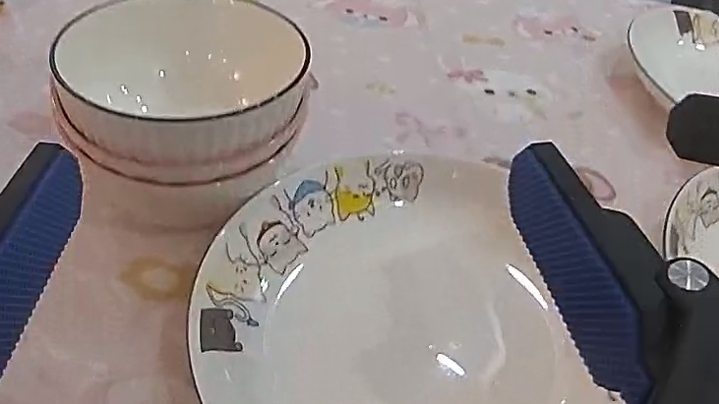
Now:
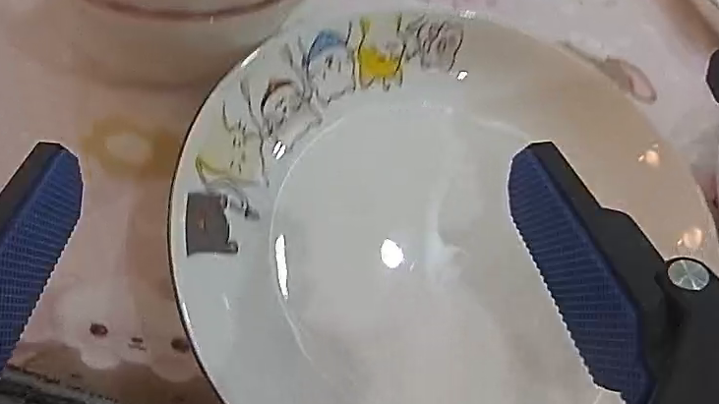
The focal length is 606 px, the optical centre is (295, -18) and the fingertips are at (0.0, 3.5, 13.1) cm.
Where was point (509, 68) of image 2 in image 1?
[469, 192]
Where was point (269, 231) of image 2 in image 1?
[267, 334]
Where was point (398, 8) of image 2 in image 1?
[368, 153]
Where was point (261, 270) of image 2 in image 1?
[262, 363]
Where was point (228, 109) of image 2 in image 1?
[230, 246]
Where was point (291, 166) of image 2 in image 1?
[284, 286]
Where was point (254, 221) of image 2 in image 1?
[255, 327]
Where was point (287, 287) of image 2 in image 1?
[284, 375]
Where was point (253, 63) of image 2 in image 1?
[248, 210]
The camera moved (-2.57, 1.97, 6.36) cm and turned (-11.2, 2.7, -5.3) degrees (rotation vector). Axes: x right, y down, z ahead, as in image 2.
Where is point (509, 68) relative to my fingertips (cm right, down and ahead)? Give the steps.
Match in image 1: (469, 192)
Lens distortion: noticeable, but triangulation still works here
Corrected for the turn = (469, 192) rotated by (11.2, -2.7, 5.3) degrees = (417, 78)
Shift in x = 417 − 509 = -92 px
Pixels from centre = 417 − 295 = 122 px
Depth = (focal length × move right − pixels from centre × move ahead) ÷ shift = (606 × (-2.57) − 122 × 6.36) ÷ (-92) = (-1557.42 − 775.92) ÷ (-92) = -2333.34 ÷ (-92) = 25.4 cm
Right of the camera ≈ 9.5 cm
Down from the camera ≈ 3.8 cm
From the fingertips = (right, down, depth) − fingertips = (9.5, 3.8, 25.4) − (0.0, 3.5, 13.1) = (9.5, 0.3, 12.3) cm
If I closed now, would that point be between the fingertips? no
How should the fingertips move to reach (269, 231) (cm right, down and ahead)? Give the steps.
Match in image 1: (267, 334)
Lens distortion: too large to triangulate
Depth by eye ≈ 18.2 cm
Right of the camera ≈ -0.8 cm
Down from the camera ≈ 7.9 cm
From the fingertips = (right, down, depth) − fingertips = (-0.8, 7.9, 18.2) − (0.0, 3.5, 13.1) = (-0.8, 4.4, 5.1) cm
If I closed now, would that point be between the fingertips? no
